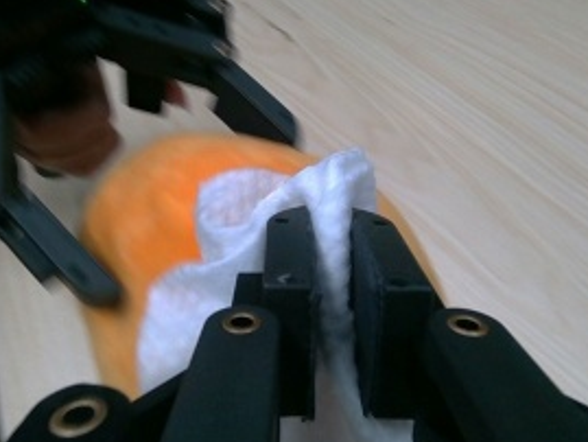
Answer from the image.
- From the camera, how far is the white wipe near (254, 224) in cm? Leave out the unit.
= 10.0
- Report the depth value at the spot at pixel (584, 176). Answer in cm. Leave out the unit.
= 27.0
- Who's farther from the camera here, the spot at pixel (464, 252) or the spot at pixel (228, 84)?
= spot at pixel (464, 252)
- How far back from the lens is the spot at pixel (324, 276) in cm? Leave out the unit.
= 9.4
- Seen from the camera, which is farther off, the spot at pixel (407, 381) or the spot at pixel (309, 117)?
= spot at pixel (309, 117)
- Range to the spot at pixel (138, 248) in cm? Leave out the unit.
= 11.6
